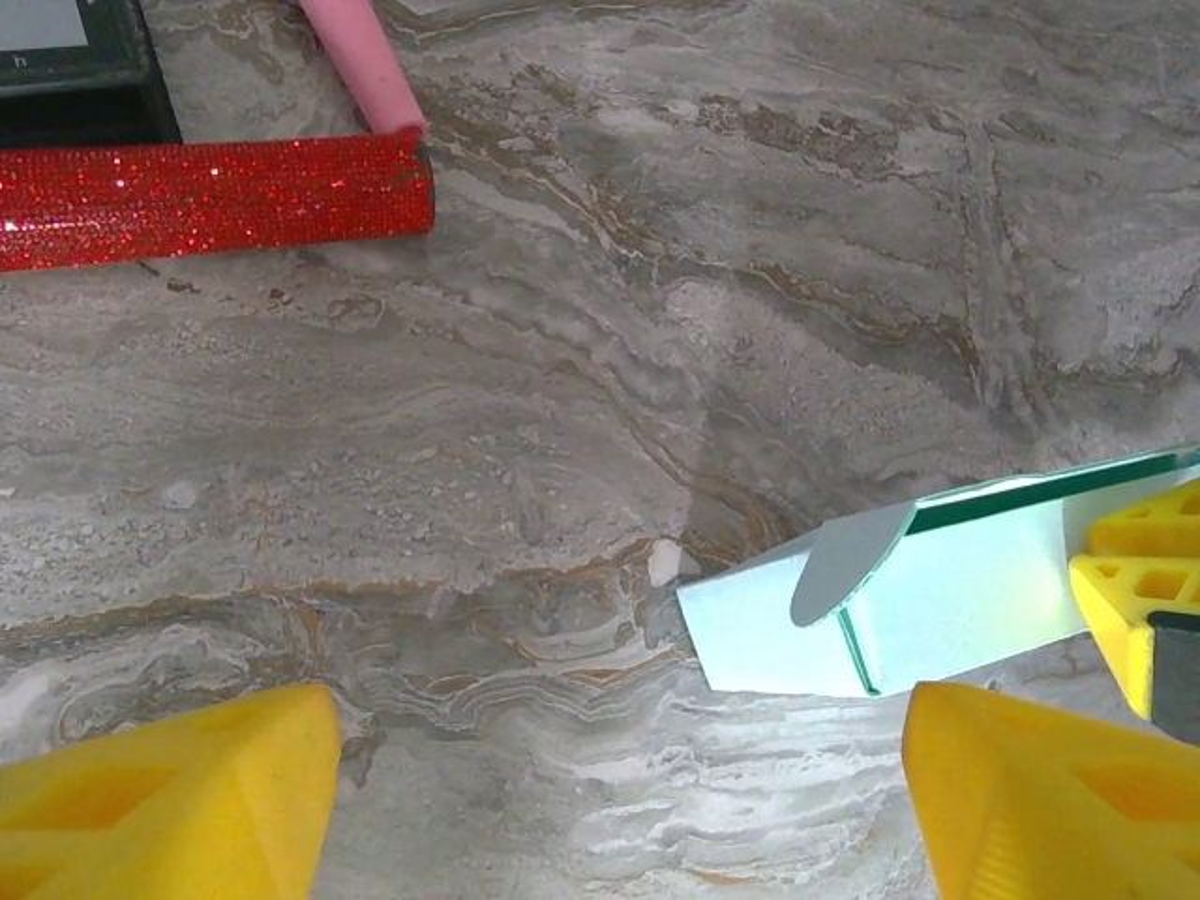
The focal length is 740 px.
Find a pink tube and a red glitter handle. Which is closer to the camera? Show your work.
Pink tube: at (347, 27), depth ≈ 30.7 cm
Red glitter handle: at (89, 205), depth ≈ 24.4 cm
Depths: 24.4 < 30.7
Answer: red glitter handle
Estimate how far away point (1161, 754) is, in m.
0.070
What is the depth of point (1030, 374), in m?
0.378
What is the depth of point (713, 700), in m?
0.279
